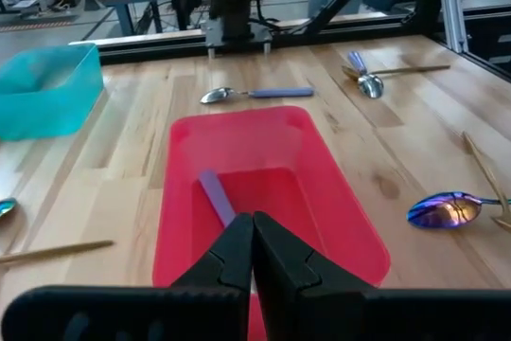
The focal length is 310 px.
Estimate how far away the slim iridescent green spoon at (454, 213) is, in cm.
25.7
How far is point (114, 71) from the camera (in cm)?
58.1
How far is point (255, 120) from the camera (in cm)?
29.8
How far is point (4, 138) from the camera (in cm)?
41.2
